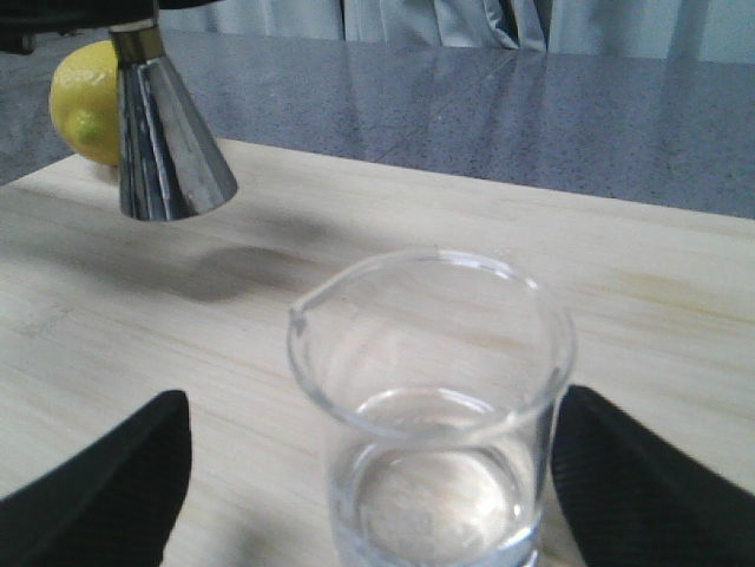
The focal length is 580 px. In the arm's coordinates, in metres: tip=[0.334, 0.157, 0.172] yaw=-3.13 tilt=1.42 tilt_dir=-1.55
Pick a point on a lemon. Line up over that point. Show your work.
Lemon: pixel (85, 79)
Going straight down, the gripper lands at: (398, 525)
Offset right in the image ≈ -0.136 m
Offset up in the image ≈ 0.208 m
Image right, in the arm's axes = (cos(yaw), sin(yaw)) = (cos(-3.13), sin(-3.13)) = (-1.000, -0.012)
Image up, in the arm's axes = (-sin(yaw), cos(yaw)) = (0.012, -1.000)
Move = offset right · image right + offset up · image up = -0.136 · (-1.000, -0.012) + 0.208 · (0.012, -1.000) = (0.138, -0.206) m
Target = tip + move = (0.334, 0.157) + (0.138, -0.206) = (0.472, -0.049) m
Distance to move = √(0.138² + (-0.206)²) = 0.248 m
Lined up already (within 0.02 m)? 0.248 ≥ 0.02, so no
